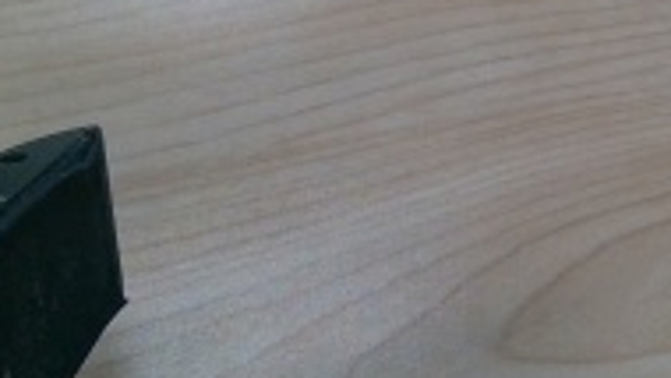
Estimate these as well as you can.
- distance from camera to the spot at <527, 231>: 135mm.
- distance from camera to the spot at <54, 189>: 77mm.
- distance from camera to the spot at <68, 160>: 81mm.
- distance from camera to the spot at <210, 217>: 125mm.
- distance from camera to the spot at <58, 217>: 78mm.
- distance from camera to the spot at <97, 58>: 137mm.
